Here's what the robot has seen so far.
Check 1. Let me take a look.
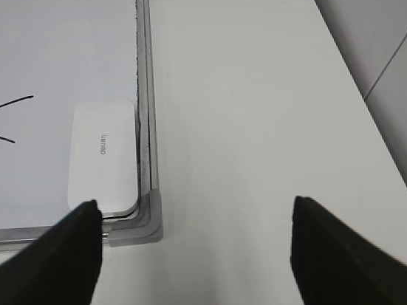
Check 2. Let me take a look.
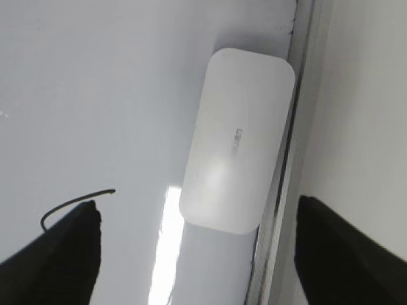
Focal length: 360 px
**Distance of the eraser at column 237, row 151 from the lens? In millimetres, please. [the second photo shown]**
Approx. 281 mm

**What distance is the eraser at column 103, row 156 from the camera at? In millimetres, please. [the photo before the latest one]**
Approx. 333 mm

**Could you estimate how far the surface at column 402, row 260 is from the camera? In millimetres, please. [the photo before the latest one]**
Approx. 337 mm

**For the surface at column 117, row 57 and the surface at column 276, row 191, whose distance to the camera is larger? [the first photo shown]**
The surface at column 117, row 57

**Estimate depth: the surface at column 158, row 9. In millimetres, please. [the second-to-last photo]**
Approx. 530 mm

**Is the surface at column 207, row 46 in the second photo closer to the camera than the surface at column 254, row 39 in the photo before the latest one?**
Yes

